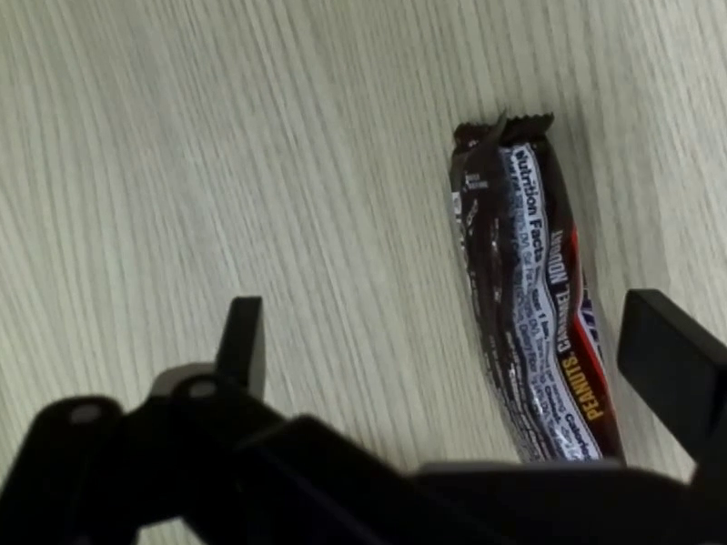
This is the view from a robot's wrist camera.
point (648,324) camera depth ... 6.0 inches
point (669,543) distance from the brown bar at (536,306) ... 5.0 inches
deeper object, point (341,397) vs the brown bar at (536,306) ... Point (341,397)
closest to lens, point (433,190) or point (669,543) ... Point (669,543)
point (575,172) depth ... 8.5 inches
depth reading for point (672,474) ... 9.0 inches
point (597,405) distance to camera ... 8.0 inches
